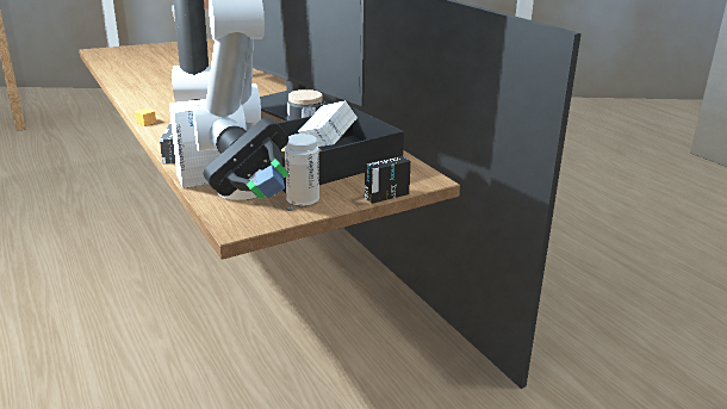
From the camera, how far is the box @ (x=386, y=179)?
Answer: 1.24 m
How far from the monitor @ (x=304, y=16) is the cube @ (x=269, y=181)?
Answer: 0.83 m
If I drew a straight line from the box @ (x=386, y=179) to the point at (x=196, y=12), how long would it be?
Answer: 0.66 m
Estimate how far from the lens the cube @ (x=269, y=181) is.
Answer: 0.92 m
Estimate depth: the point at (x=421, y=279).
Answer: 2.12 m
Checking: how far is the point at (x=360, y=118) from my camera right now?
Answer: 1.53 m
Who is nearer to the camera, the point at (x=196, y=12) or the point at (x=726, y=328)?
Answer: the point at (x=196, y=12)
